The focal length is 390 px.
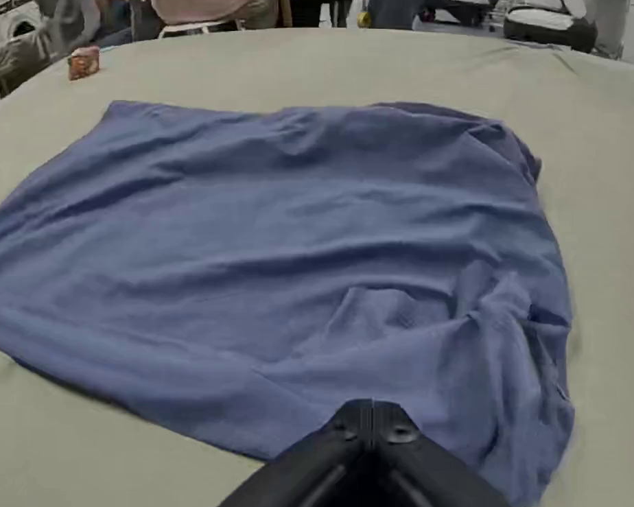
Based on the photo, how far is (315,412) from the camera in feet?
0.704

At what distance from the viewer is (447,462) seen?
2.93 inches

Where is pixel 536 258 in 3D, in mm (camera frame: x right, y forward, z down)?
(166, 265, 6)

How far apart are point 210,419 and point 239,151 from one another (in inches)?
11.09

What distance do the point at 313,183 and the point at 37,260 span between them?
0.297 meters

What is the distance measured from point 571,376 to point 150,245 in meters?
0.350

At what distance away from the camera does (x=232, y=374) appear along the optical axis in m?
0.232

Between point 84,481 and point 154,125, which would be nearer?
point 84,481

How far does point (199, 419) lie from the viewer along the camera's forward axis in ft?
0.734

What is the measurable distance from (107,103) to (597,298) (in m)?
0.812

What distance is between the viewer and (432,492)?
0.066 meters

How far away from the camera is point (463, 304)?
0.830ft

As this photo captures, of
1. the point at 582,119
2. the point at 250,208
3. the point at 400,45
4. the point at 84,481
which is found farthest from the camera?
the point at 400,45

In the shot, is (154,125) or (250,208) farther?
(154,125)

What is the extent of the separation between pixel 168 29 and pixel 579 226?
1610 millimetres

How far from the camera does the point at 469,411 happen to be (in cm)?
19.9

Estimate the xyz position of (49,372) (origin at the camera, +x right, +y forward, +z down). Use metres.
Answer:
(-0.207, 0.250, 0.091)

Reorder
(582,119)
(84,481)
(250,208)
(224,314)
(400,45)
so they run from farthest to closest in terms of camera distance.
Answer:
(400,45) → (582,119) → (250,208) → (224,314) → (84,481)

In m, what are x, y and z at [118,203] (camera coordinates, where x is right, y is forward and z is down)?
(-0.218, 0.394, -0.051)

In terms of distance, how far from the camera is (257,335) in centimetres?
26.7

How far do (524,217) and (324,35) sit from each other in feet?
2.662

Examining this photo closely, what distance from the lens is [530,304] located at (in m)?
0.240

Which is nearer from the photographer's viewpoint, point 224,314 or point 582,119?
point 224,314
